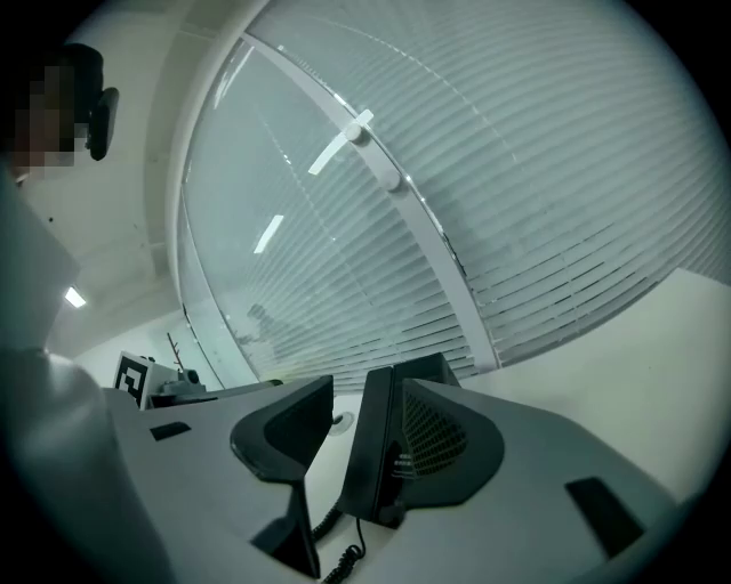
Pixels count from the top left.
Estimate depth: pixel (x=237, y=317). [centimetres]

About 69.8 cm.

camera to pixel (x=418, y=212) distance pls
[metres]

Roughly 0.224 m from the viewpoint.

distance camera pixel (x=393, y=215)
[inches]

Pixel (x=393, y=215) sits about 10.6 in away.

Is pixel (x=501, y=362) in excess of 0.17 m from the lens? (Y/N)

Y

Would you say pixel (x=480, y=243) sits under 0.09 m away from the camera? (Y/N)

N

